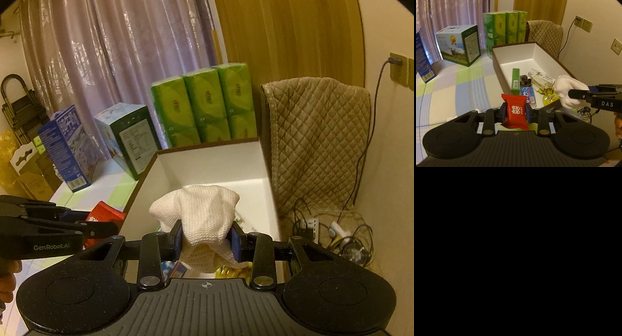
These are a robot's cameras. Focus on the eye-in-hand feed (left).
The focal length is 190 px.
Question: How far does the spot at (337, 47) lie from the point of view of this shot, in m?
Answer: 0.412 m, roughly.

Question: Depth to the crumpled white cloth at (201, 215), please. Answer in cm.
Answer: Looks like 13.1 cm.

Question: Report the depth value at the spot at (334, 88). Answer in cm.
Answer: Its depth is about 47.4 cm.

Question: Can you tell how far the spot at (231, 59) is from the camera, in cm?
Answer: Looks like 49.7 cm.

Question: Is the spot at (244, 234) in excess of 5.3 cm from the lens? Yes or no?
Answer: yes

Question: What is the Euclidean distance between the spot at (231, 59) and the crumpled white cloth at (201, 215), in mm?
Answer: That's roughly 536 mm.

